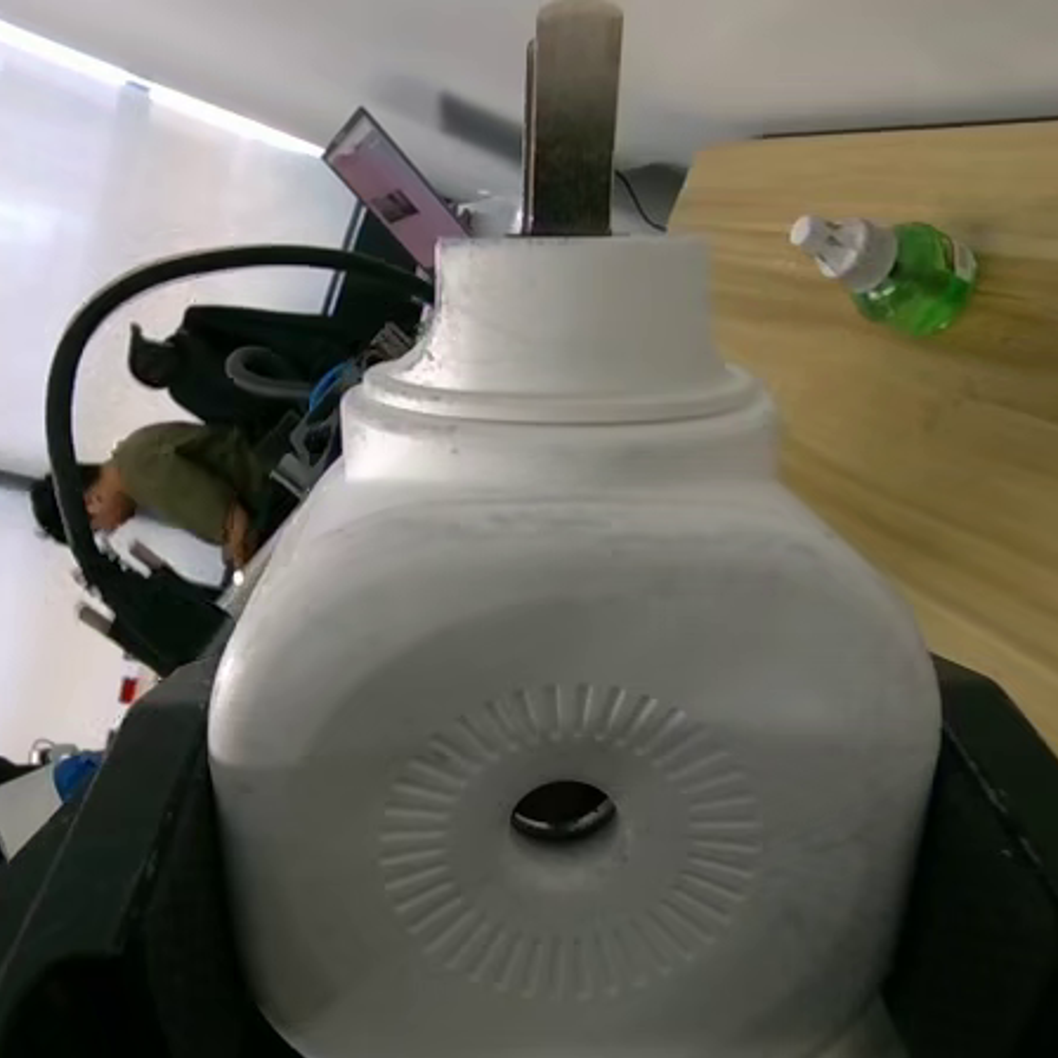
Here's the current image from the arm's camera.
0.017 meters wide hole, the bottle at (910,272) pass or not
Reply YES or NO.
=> NO
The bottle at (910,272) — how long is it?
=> 8.0 centimeters
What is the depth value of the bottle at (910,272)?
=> 38.8 centimeters
